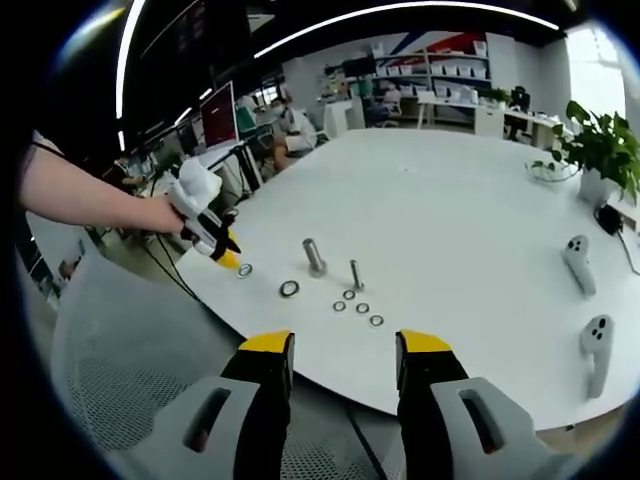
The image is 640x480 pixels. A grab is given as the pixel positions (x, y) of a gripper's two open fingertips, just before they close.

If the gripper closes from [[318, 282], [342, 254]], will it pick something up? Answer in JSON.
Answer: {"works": false, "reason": "misses"}

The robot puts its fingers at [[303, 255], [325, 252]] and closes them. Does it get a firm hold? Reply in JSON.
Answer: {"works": true}

